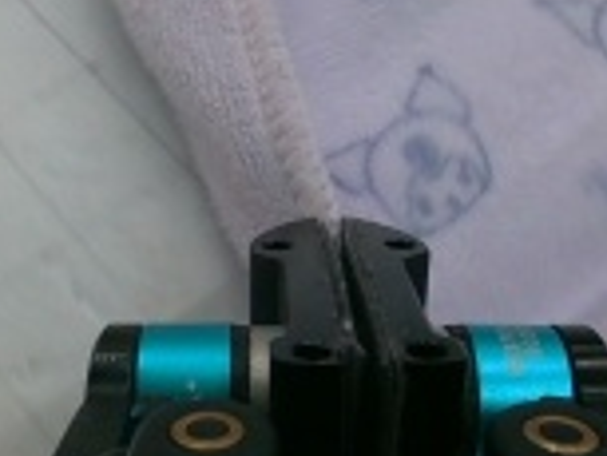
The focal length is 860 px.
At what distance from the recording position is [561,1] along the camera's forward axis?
0.15 m

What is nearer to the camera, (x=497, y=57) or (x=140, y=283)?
(x=140, y=283)

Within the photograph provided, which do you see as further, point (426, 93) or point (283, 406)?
point (426, 93)

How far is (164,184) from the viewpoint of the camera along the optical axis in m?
0.12

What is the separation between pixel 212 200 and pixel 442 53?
4.7cm

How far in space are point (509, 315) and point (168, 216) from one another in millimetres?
47

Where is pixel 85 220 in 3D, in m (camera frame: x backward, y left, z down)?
(-0.118, 0.031, -0.001)

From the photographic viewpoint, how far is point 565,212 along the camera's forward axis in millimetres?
114

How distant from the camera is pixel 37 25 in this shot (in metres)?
0.14

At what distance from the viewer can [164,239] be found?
0.388ft

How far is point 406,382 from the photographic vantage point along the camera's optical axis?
0.07 m

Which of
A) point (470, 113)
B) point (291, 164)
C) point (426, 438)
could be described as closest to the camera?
point (426, 438)

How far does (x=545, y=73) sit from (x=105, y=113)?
6.7cm

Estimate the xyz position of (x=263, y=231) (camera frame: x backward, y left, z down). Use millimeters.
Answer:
(-101, 5, 1)

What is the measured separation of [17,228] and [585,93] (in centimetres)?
8.5

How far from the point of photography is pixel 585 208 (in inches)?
4.54

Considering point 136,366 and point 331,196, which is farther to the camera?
point 331,196

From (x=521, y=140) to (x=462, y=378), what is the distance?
0.186ft

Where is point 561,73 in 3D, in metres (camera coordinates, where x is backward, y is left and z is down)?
(-0.134, -0.039, -0.024)

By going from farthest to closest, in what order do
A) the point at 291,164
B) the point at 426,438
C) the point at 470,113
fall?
the point at 470,113 > the point at 291,164 > the point at 426,438

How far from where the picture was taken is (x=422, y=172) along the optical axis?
11.6 cm

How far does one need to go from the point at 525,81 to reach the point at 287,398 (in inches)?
2.99

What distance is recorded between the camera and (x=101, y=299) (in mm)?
112
